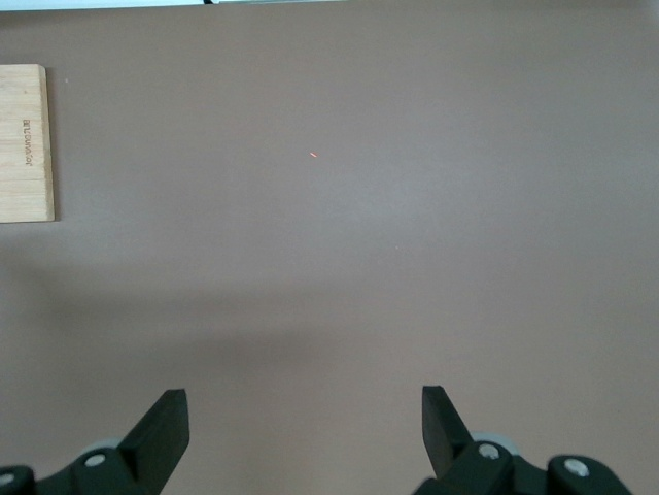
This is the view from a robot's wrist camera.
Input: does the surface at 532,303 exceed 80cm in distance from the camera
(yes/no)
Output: No.
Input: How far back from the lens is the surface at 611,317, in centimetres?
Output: 63.3
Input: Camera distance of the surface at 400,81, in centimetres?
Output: 61.7
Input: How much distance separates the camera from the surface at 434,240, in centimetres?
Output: 62.8
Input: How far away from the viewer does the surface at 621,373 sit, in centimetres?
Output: 63.7
